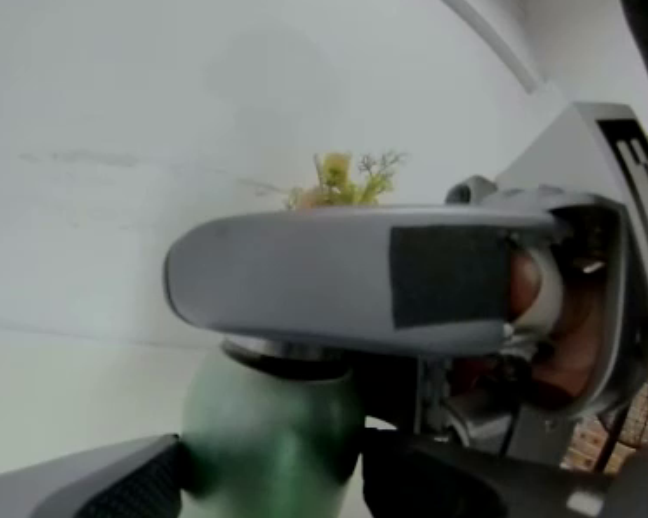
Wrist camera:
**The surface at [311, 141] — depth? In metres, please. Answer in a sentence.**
From where the picture was taken, the surface at [311, 141] is about 0.493 m away.

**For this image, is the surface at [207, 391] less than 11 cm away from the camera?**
Yep.

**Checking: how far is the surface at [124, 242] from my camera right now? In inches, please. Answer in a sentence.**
The surface at [124, 242] lies at roughly 12.6 in from the camera.

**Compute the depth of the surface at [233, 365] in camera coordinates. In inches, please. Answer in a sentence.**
The distance from the camera to the surface at [233, 365] is 3.4 in.

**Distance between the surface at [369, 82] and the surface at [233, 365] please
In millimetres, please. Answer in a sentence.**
A straight line from the surface at [369, 82] to the surface at [233, 365] would be 682 mm long.

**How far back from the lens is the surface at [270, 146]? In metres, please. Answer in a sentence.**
In camera coordinates, the surface at [270, 146] has a depth of 0.450 m.

